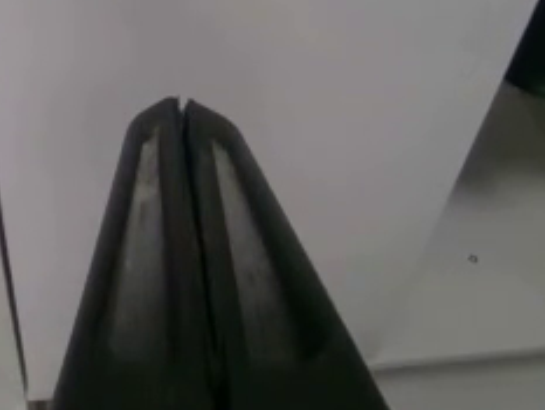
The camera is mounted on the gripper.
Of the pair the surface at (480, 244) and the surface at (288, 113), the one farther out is the surface at (480, 244).
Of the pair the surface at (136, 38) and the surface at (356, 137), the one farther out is the surface at (356, 137).
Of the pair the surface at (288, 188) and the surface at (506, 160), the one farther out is the surface at (506, 160).
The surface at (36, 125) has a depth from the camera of 29.8cm.
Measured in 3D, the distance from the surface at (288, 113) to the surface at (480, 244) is 34.6cm.
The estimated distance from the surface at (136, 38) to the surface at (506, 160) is 48.7cm.
